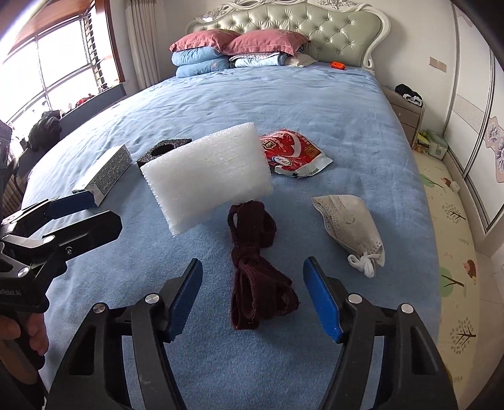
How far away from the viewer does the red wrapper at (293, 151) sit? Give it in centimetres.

22.8 cm

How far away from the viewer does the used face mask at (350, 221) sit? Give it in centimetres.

13.4 cm

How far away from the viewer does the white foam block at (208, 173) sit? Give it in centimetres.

12.2 cm

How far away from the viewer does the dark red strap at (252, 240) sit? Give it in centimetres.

14.1 cm

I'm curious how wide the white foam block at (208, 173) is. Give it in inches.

1.9 in

